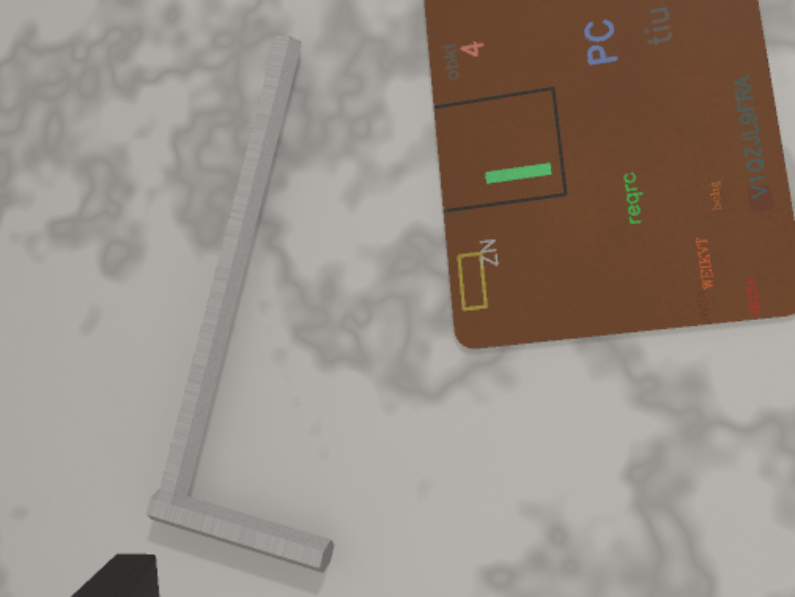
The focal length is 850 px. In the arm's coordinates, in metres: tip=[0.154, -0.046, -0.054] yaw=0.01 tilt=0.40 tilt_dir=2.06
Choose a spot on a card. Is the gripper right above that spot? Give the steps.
Card: pixel (600, 92)
Where the gripper would land: (541, 522)
Gap right in the picture ≈ 0.011 m
Gap up in the picture ≈ 0.067 m
Picture right, in the arm's axes = (cos(yaw), sin(yaw)) = (cos(0.01), sin(0.01)) = (1.000, 0.010)
Picture up, in the arm's axes = (-sin(yaw), cos(yaw)) = (-0.010, 1.000)
Move = gap right × picture right + gap up × picture up = 0.011 × (1.000, 0.010) + 0.067 × (-0.010, 1.000) = (0.010, 0.067) m
New position = tip + move = (0.154, -0.046) + (0.010, 0.067) = (0.164, 0.021) m
Length of the move = √(0.010² + 0.067²) = 0.068 m
Lined up (within 0.02 m)? 0.068 ≥ 0.02, so no
